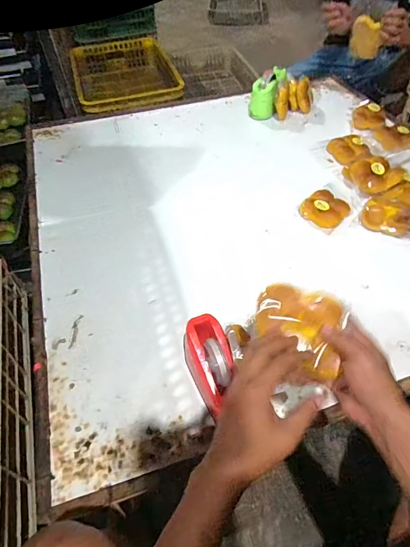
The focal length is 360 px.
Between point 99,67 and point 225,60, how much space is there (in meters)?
0.76

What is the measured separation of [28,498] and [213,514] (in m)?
0.40

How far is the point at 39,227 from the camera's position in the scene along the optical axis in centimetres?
97.4

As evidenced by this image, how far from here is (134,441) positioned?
0.63 meters

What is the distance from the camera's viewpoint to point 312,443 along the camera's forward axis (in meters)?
0.87

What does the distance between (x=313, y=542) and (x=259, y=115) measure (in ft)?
4.21

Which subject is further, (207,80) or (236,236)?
(207,80)

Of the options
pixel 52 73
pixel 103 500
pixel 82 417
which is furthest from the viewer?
pixel 52 73

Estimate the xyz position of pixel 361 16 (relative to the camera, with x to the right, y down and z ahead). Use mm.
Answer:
(498, -820, 1152)

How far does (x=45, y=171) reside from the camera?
112.9 cm

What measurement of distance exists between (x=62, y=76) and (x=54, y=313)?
1.25 metres

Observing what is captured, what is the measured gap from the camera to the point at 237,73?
2.17m

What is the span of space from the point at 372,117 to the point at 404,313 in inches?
31.13

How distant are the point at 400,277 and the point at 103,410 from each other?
700 mm

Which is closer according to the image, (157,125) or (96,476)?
(96,476)

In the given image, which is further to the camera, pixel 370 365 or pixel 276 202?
pixel 276 202

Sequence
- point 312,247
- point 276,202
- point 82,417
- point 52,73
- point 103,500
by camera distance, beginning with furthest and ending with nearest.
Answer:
point 52,73, point 276,202, point 312,247, point 82,417, point 103,500

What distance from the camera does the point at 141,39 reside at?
1855 millimetres

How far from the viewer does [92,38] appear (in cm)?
178.4

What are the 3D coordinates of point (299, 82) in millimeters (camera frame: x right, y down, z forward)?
(336, -676, 1281)

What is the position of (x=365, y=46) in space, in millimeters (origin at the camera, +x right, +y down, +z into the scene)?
(529, -749, 1194)

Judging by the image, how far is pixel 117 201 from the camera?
1.04m

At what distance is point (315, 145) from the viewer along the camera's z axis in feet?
3.99
